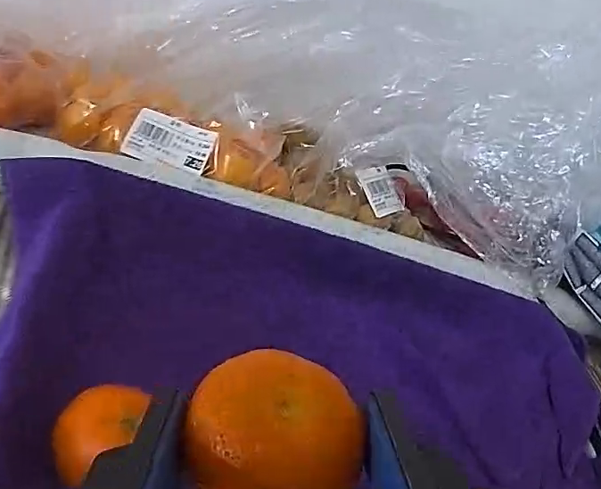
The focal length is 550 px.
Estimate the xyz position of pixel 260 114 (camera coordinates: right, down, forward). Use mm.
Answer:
(-28, -93, 383)

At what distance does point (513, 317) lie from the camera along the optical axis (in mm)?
357

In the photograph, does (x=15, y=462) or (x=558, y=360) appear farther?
(x=558, y=360)

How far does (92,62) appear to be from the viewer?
0.353 m

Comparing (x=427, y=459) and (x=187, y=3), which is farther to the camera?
(x=187, y=3)

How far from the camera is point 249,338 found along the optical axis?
0.877 ft

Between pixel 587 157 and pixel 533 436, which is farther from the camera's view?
pixel 587 157

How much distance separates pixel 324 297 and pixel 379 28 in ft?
0.742

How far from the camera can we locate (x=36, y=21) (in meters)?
0.347

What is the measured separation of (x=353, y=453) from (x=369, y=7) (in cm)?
37.3

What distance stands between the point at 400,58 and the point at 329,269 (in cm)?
19.7

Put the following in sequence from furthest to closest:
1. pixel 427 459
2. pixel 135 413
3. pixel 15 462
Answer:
pixel 135 413
pixel 15 462
pixel 427 459

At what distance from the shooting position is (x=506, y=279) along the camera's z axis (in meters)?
0.385

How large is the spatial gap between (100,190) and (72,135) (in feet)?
0.330

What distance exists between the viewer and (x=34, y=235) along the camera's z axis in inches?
8.84

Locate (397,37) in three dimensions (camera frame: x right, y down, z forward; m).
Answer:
(0.078, -0.164, 0.409)

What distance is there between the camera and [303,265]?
12.23 inches

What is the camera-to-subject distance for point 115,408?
0.164 metres

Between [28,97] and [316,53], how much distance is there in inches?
8.36

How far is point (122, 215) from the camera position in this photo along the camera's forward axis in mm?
265

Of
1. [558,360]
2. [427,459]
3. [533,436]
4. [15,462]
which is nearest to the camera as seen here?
[427,459]

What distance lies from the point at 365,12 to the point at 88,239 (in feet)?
0.929

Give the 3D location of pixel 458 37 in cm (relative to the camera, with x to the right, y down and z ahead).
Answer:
(12.9, -16.7, 40.8)
